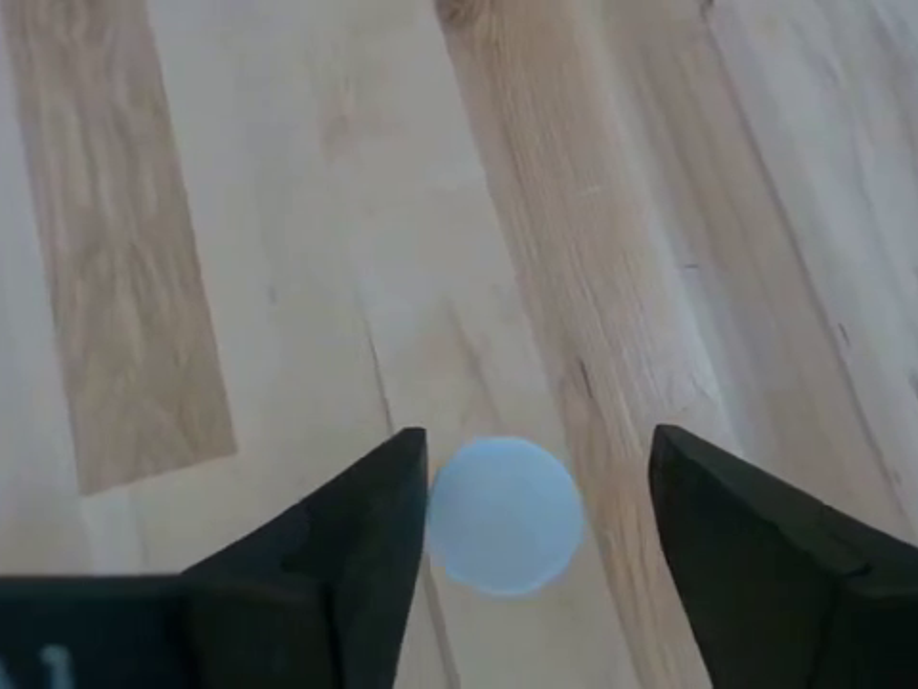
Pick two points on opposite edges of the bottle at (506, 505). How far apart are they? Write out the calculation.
Real size ≈ 2.7 cm
Opposite edges: (506, 437), (506, 596)
Size in pixels = 596 - 437 = 159 px
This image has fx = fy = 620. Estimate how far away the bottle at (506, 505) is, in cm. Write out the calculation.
Distance = focal length * real size / size in pixels = 620 * 2.7 / 159 = 10.5 cm
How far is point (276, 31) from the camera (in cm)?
19.1
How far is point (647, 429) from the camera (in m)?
0.165
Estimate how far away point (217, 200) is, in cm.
18.3
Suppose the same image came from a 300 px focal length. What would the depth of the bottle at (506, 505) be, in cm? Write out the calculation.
Distance = focal length * real size / size in pixels = 300 * 2.7 / 159 = 5.1 cm
